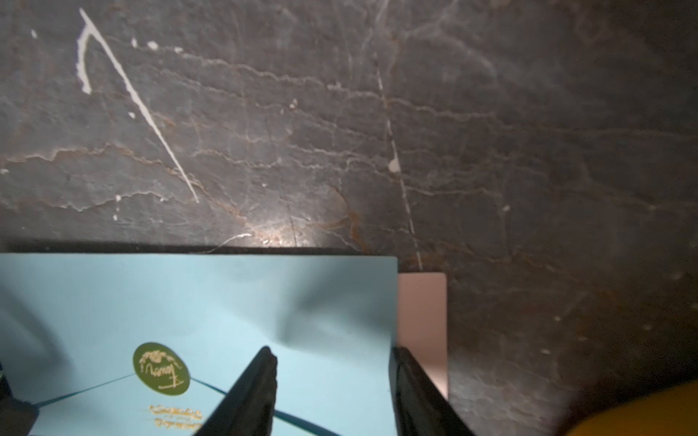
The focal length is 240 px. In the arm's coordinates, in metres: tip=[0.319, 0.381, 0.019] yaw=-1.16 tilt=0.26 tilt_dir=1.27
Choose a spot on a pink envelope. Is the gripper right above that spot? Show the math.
Pink envelope: pixel (423, 321)
Where the gripper would land: (339, 349)
Error right in the picture ≈ 0.031 m
Error up in the picture ≈ 0.017 m
Picture right, in the arm's axes = (cos(yaw), sin(yaw)) = (cos(-1.16), sin(-1.16)) = (0.399, -0.917)
Picture up, in the arm's axes = (-sin(yaw), cos(yaw)) = (0.917, 0.399)
Move = error right × picture right + error up × picture up = 0.031 × (0.399, -0.917) + 0.017 × (0.917, 0.399) = (0.028, -0.022) m
New position = tip + move = (0.319, 0.381) + (0.028, -0.022) = (0.347, 0.359) m
Length of the move = √(0.028² + (-0.022)²) = 0.036 m
Lined up (within 0.02 m)? 0.036 ≥ 0.02, so no
